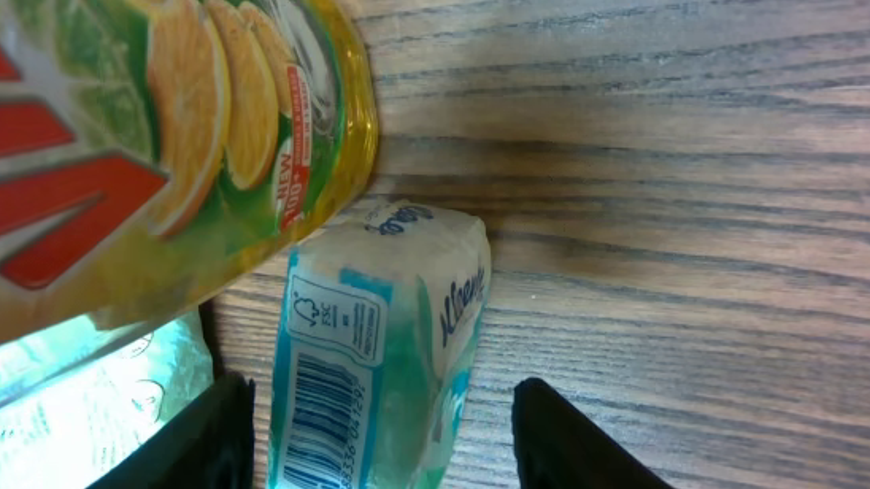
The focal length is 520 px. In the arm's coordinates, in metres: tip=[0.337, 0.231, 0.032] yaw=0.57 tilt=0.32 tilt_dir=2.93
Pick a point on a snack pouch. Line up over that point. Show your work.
Snack pouch: at (389, 277)
Going straight down, the gripper lands at: (395, 402)
Gap right in the picture: about 0.002 m
Gap up in the picture: about 0.029 m
Picture right, in the arm's axes = (cos(yaw), sin(yaw)) = (cos(0.57), sin(0.57)) = (0.842, 0.540)
Picture up, in the arm's axes = (-sin(yaw), cos(yaw)) = (-0.540, 0.842)
Move = gap right * picture right + gap up * picture up = 0.002 * (0.842, 0.540) + 0.029 * (-0.540, 0.842) = (-0.014, 0.025) m
Goal = tip + move = (0.337, 0.231) + (-0.014, 0.025) = (0.323, 0.256) m
Length of the move = sqrt((-0.014)^2 + 0.025^2) = 0.029 m
Lined up before the move (within 0.02 m)? 0.029 >= 0.02, so no
